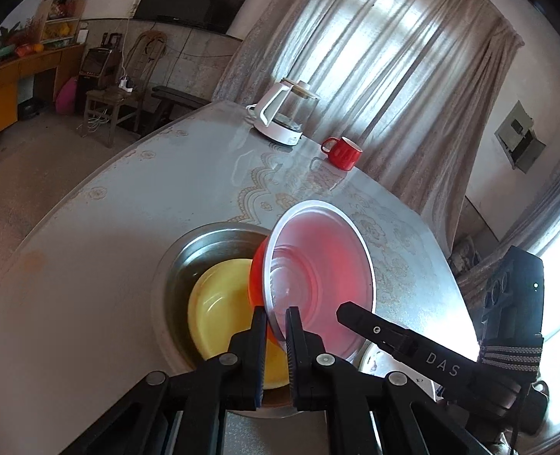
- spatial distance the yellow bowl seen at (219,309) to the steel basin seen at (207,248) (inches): 2.3
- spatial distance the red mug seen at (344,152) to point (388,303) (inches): 18.8
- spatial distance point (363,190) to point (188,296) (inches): 24.8
